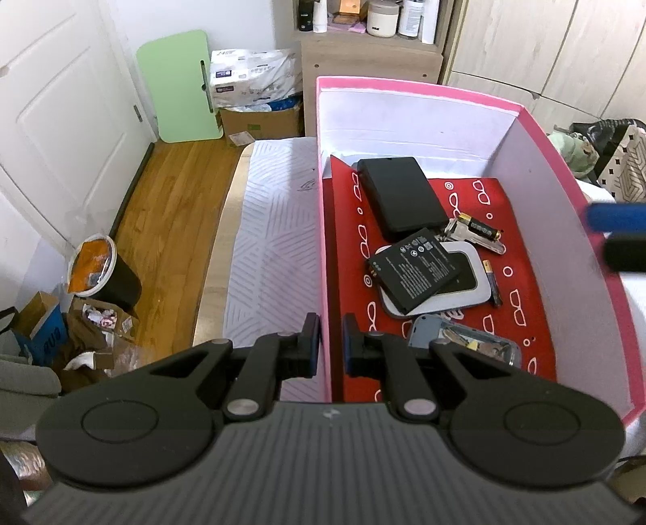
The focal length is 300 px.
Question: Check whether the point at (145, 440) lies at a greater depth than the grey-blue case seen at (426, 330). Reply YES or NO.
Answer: NO

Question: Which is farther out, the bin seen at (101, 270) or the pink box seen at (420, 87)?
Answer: That's the bin.

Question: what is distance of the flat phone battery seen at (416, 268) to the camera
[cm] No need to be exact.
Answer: It's 22cm away.

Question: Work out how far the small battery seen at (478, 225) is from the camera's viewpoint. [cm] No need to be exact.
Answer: Approximately 26cm.

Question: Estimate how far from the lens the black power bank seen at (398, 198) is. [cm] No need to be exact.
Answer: The depth is 26cm.

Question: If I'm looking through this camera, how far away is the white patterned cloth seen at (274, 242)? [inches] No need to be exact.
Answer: The camera is 10in from the white patterned cloth seen at (274, 242).

